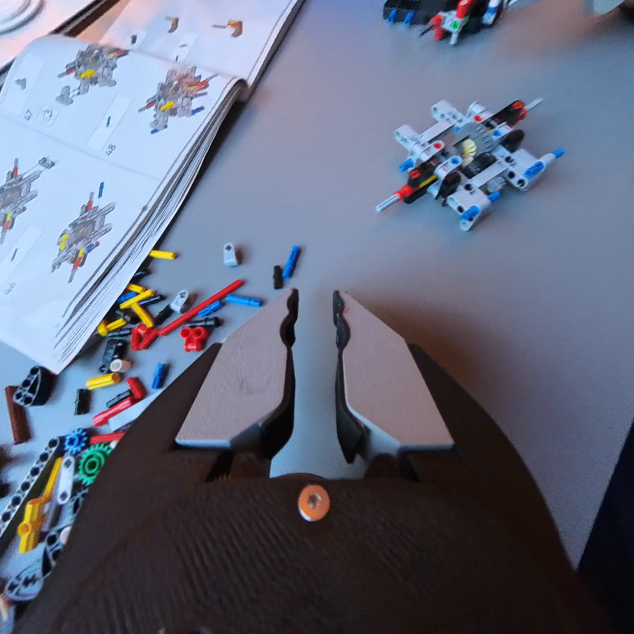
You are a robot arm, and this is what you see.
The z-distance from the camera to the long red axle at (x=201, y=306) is 176 millimeters.
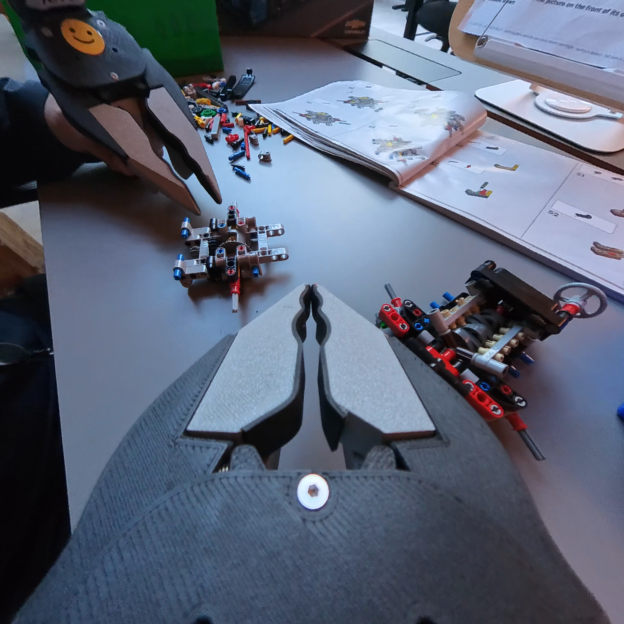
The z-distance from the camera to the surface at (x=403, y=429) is 65 millimeters.
